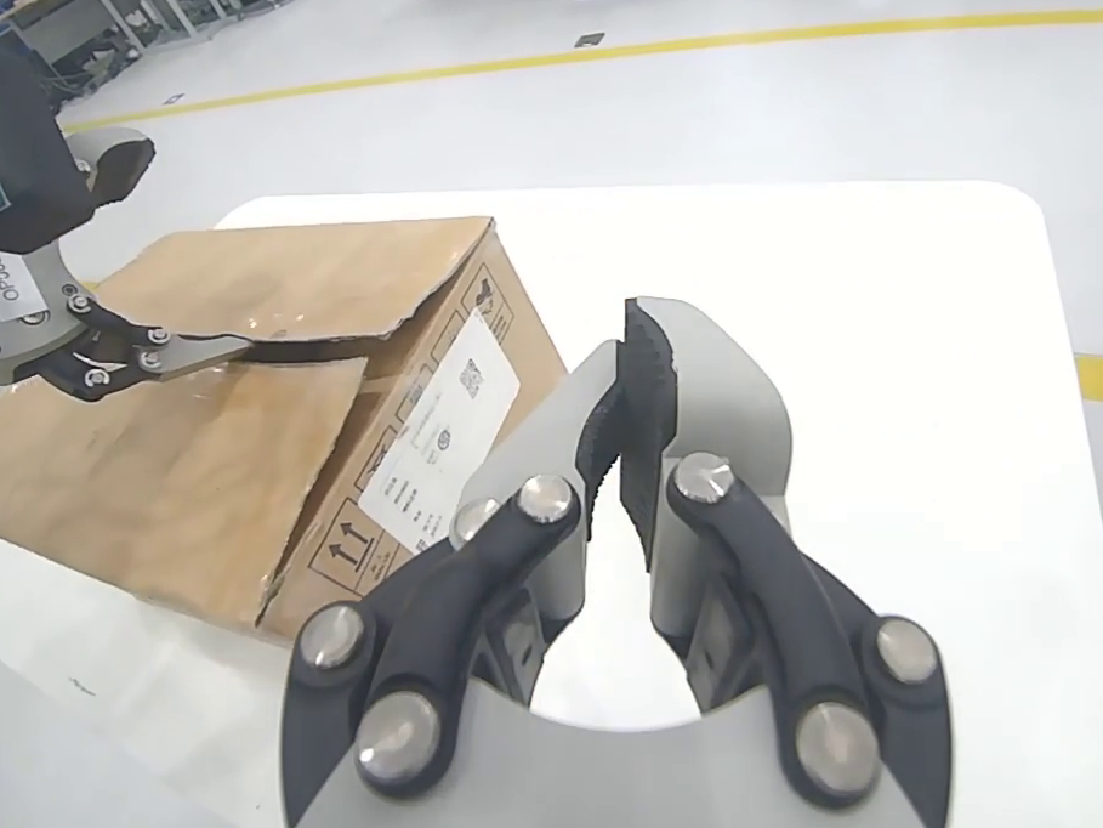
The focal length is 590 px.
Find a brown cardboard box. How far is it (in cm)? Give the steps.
Location: (240, 493)
Edge pixels: (118, 584), (439, 221)
Size in pixels = √((439 − 118)² + (584 − 221)²) = 485 px
Actual size ≈ 22.5 cm
Depth = focal length × actual size ÷ size in pixels = 590 × 22.5 ÷ 485 = 27.4 cm
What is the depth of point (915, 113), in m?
1.603
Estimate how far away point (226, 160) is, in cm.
248.1
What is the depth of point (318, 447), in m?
0.253
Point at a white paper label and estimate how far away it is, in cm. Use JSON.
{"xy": [7, 284], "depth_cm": 23.3}
